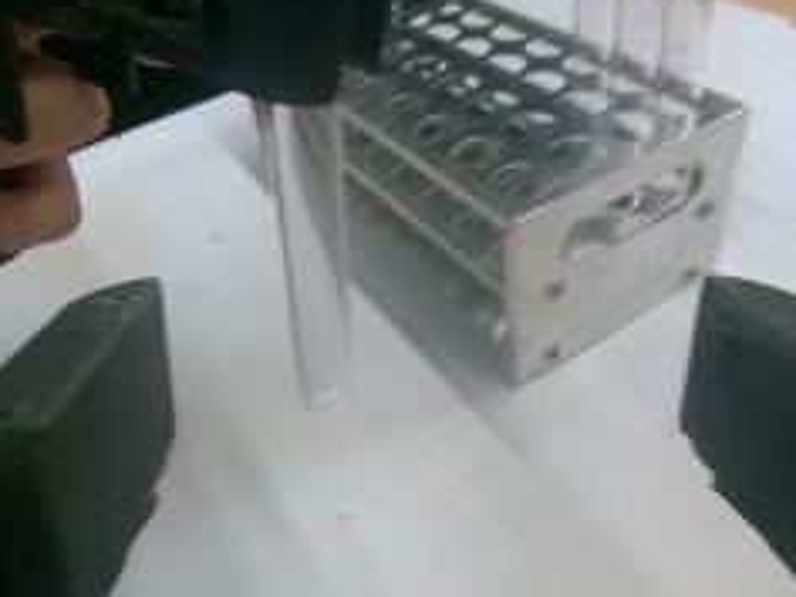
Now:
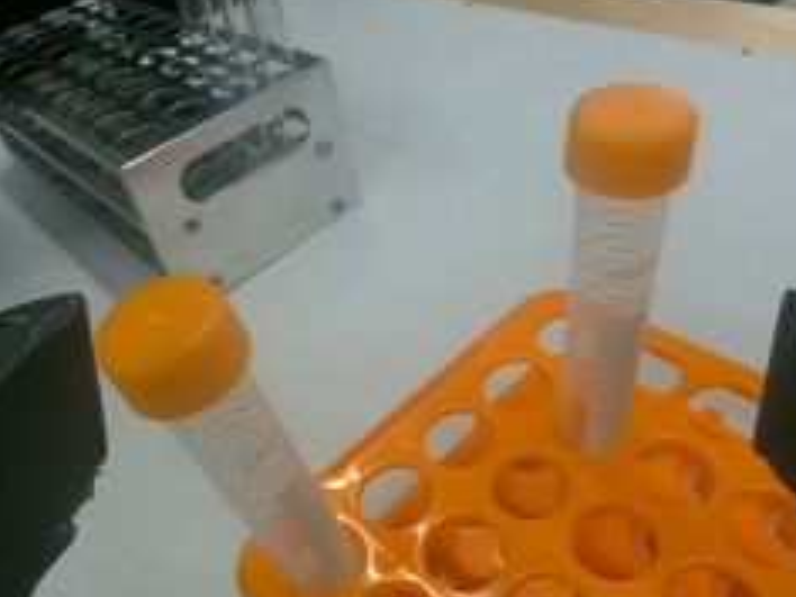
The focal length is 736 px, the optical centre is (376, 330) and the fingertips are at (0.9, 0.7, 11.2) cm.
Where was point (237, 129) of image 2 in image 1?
[638, 183]
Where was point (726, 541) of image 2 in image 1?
out of view
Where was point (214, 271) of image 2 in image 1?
[555, 341]
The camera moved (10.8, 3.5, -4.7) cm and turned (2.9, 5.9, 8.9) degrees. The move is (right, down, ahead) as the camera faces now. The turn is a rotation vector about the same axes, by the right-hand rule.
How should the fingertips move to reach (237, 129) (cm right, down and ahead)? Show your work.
Match in image 1: (638, 183)
Lens distortion: small
With the camera's turn undone = (638, 183) rotated by (-2.9, -5.9, -8.9) degrees = (532, 194)
Disparity in x = 532 - 237 = 295 px
Pixels from centre = 532 - 376 = 156 px
Depth = (focal length · move right - pixels from centre · move ahead) / disparity = (736 · 10.8 - 156 · (-4.7)) / 295 = (7948.8 - (-733.2)) / 295 = 8682 / 295 = 29.4 cm
Right of the camera = (x - centre x) · depth / focal length = (237 - 376) · 29.4 / 736 = -5.6 cm
Down from the camera = (y - centre y) · depth / focal length = (129 - 330) · 29.4 / 736 = -8.0 cm
From the fingertips = (right, down, depth) - fingertips = (-5.6, -8.0, 29.4) - (0.9, 0.7, 11.2) = (-6.5, -8.7, 18.2) cm
Would closing now pinch that exact spot? no
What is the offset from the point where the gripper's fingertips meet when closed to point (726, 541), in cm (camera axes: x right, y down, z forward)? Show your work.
Match in image 1: out of view, so can't triangulate
Depth by eye ≈ 15.0 cm
Right of the camera = (x - centre x) · depth / focal length = (726 - 376) · 15.0 / 736 = 7.1 cm
Down from the camera = (y - centre y) · depth / focal length = (541 - 330) · 15.0 / 736 = 4.3 cm
From the fingertips = (right, down, depth) - fingertips = (7.1, 4.3, 15.0) - (0.9, 0.7, 11.2) = (6.2, 3.6, 3.8) cm
Would closing now pinch that exact spot? no
